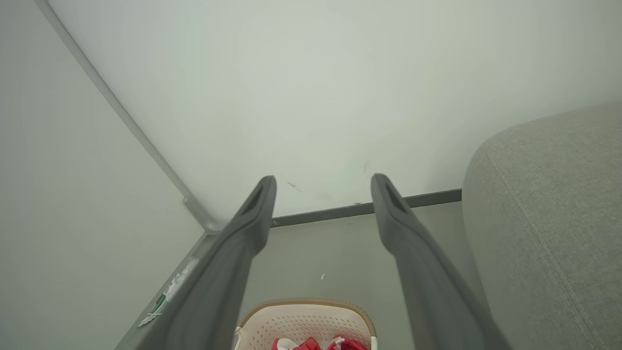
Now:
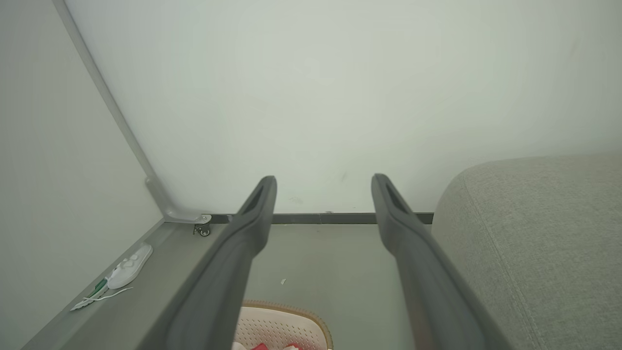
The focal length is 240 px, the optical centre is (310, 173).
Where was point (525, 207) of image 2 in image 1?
[553, 170]
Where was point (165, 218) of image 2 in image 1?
[207, 231]
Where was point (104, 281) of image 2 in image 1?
[163, 296]
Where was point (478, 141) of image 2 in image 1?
[501, 105]
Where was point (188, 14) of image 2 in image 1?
[191, 41]
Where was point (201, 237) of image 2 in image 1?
hidden
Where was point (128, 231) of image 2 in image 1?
[176, 248]
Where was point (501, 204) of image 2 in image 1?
[526, 171]
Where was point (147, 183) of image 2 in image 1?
[185, 203]
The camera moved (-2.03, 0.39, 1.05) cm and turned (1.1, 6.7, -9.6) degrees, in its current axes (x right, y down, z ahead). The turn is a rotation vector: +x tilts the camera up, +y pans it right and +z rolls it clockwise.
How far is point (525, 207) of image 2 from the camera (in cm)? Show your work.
In image 1: (553, 170)
Lens distortion: too large to triangulate
Depth ≈ 28.2 cm
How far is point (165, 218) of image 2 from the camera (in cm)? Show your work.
In image 1: (207, 231)
Lens distortion: small
With the camera's turn undone = (207, 231) rotated by (-1.1, -6.7, 9.6) degrees = (162, 218)
Shift in x = 162 − 165 = -3 px, too small to triangulate
Depth ≈ 89.4 cm
